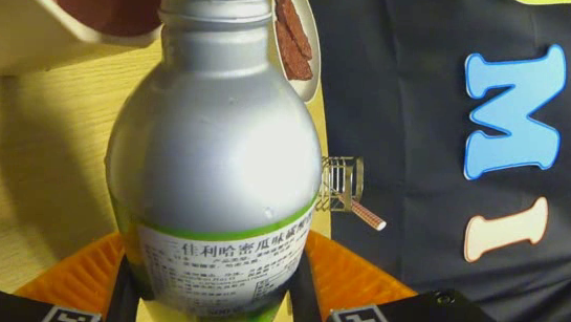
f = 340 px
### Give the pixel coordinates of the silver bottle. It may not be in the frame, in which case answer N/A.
<212, 144>

